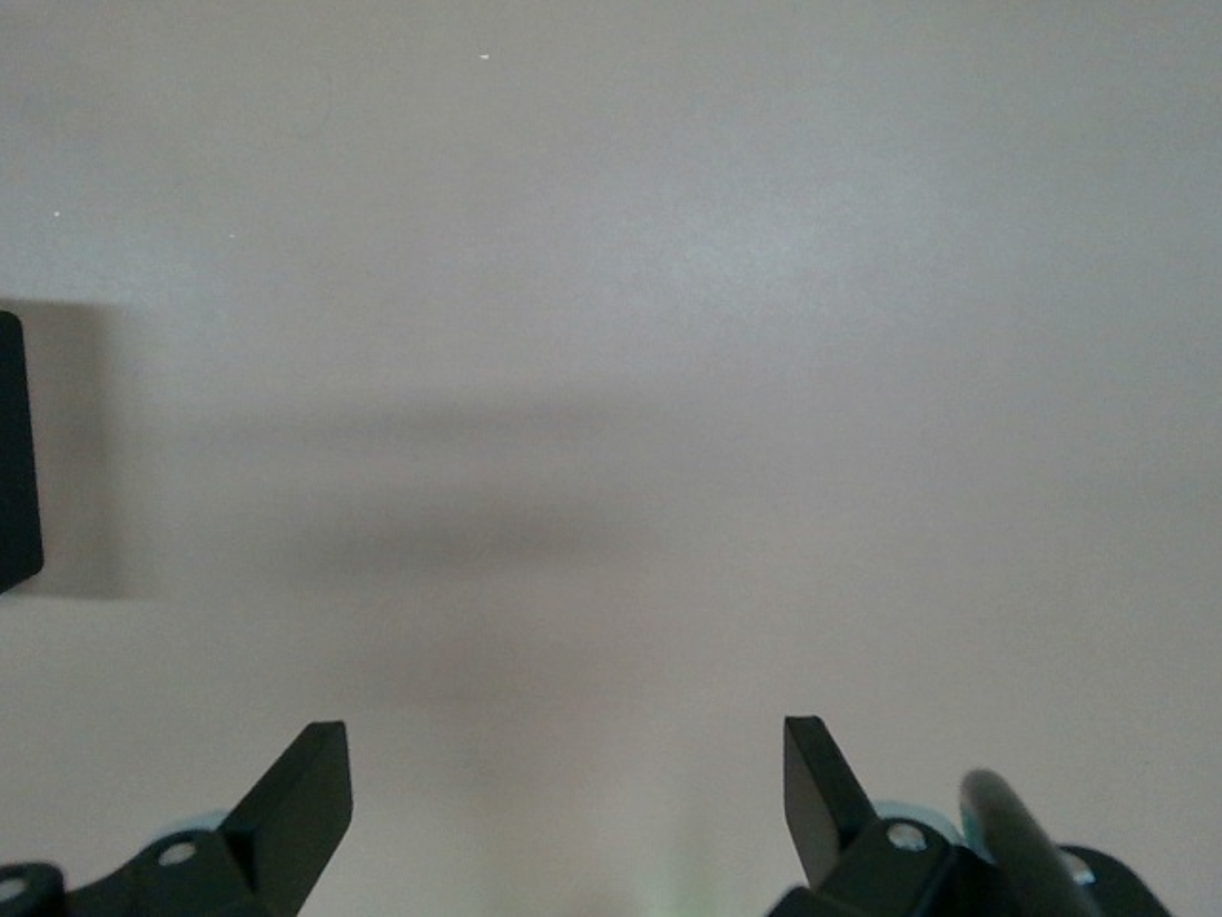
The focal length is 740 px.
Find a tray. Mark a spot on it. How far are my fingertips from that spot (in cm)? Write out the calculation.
Where the fingertips would meet: at (567, 730), depth ≈ 16.4 cm
Tray: at (16, 451), depth ≈ 58.6 cm
Ahead = object depth - fingertip depth = 58.6 - 16.4 = 42.2 cm
Right of the fingertips ≈ -47.0 cm
Down from the fingertips ≈ -6.8 cm
Distance = √(ahead² + right² + down²) = √(42.2² + (-47.0)² + (-6.8)²) = 63.5 cm
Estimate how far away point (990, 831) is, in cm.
25.9
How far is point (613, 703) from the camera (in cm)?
65.0
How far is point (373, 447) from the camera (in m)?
0.61
